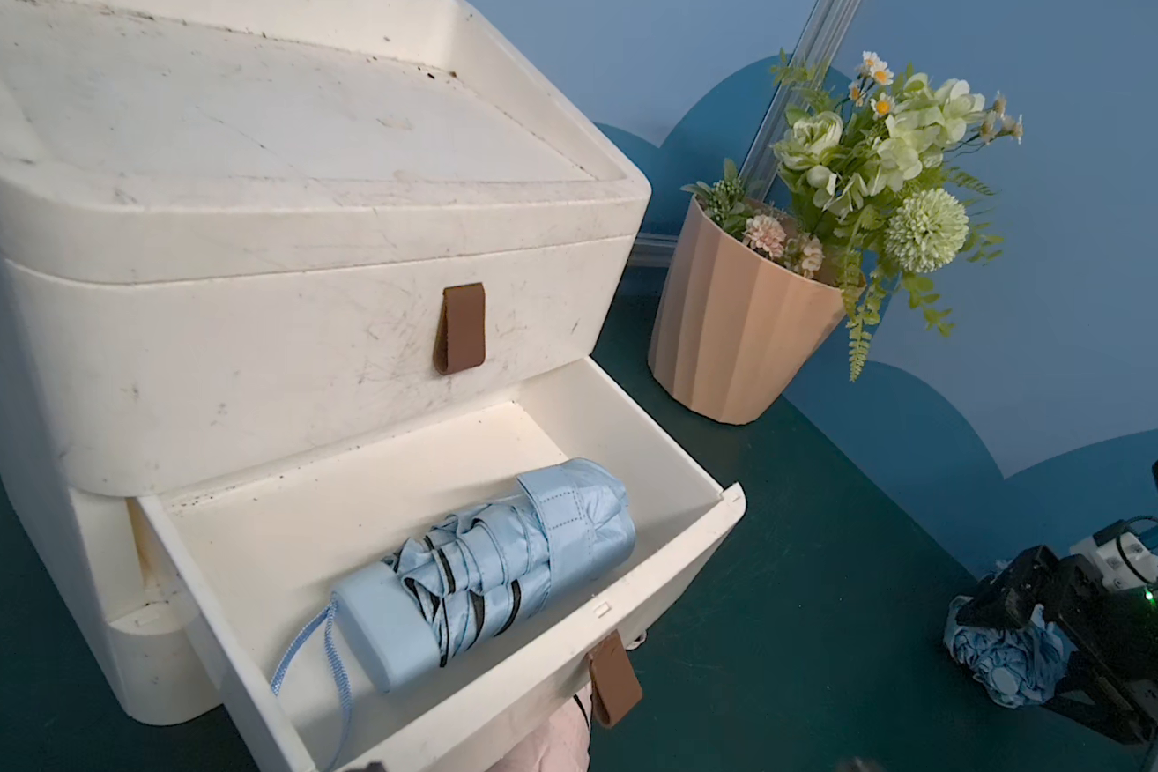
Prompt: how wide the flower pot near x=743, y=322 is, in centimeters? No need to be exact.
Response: I'd put it at 15 centimeters.

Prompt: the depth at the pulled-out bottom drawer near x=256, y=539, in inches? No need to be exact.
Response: Close to 11 inches.

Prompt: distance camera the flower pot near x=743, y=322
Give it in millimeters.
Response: Maybe 561 millimeters.

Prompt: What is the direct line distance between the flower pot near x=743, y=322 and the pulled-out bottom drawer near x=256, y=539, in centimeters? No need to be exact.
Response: Straight line: 43 centimeters.

